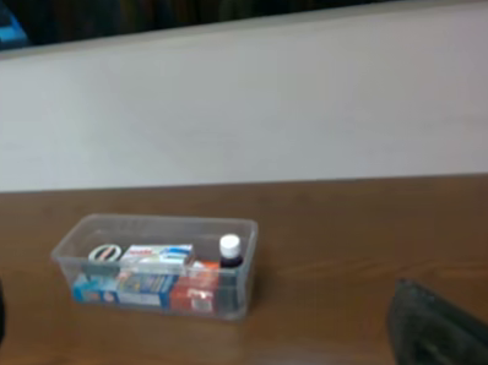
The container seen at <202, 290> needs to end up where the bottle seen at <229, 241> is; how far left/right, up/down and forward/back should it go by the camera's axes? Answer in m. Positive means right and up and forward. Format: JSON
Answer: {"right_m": 0.039, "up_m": 0.072, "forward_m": -0.001}
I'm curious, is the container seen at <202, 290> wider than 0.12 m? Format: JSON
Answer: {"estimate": true}
